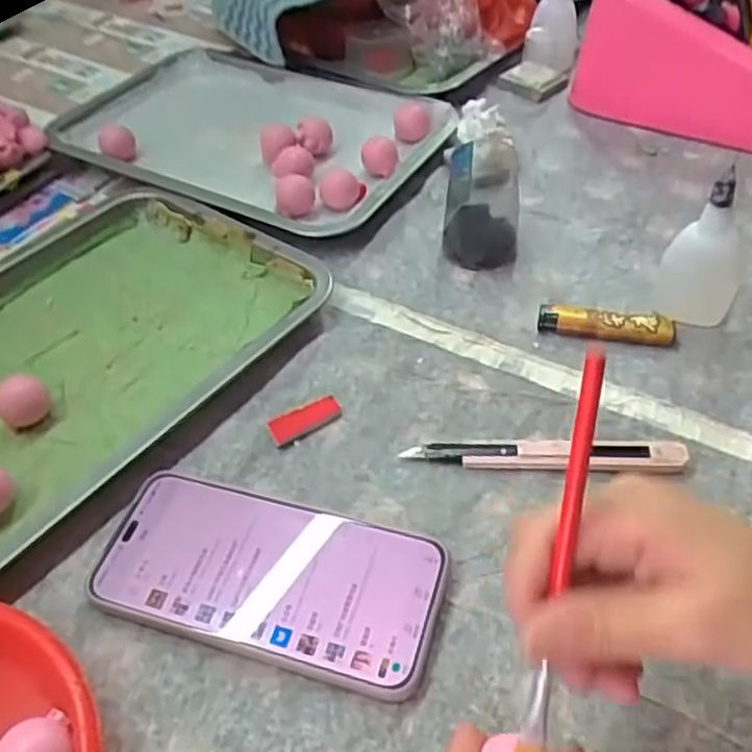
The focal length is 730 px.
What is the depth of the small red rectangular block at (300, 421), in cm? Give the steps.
Edge pixels: (271, 437), (338, 402)
True size across the view ≈ 4.2 cm
Apparent size = sqrt((338 - 271)^2 + (437 - 402)^2) = 76 px
Distance = focal length * true size / apparent size = 730 * 4.2 / 76 = 40.3 cm
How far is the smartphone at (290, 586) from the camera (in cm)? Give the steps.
Edge pixels: (116, 529), (434, 630)
True size across the view ≈ 15.8 cm
Apparent size = sqrt((434 - 116)^2 + (630 - 529)^2) = 334 px
Distance = focal length * true size / apparent size = 730 * 15.8 / 334 = 34.5 cm
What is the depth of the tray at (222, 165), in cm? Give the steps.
Edge pixels: (47, 132), (456, 114)
True size across the view ≈ 34.4 cm
Apparent size = sqrt((456 - 47)^2 + (132 - 114)^2) = 409 px
Distance = focal length * true size / apparent size = 730 * 34.4 / 409 = 61.4 cm
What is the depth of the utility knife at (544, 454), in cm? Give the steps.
Edge pixels: (399, 455), (690, 455)
True size across the view ≈ 15.3 cm
Apparent size = 690 - 399 = 291 px
Distance = focal length * true size / apparent size = 730 * 15.3 / 291 = 38.4 cm
